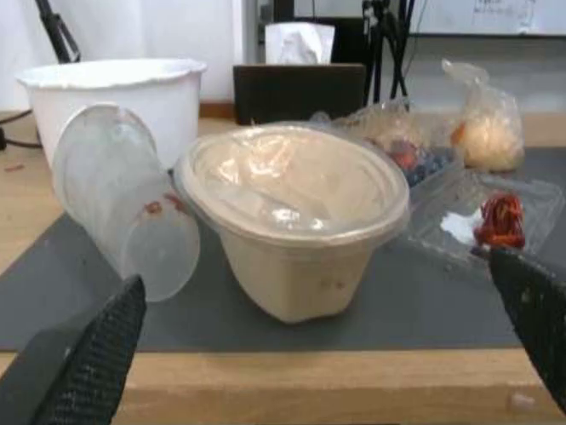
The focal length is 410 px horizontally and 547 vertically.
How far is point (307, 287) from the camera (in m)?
0.269
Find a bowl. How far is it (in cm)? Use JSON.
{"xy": [159, 89], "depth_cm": 47.8}
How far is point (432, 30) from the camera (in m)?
2.455
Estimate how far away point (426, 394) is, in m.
0.254
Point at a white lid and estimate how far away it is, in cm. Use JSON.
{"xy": [287, 185], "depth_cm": 36.1}
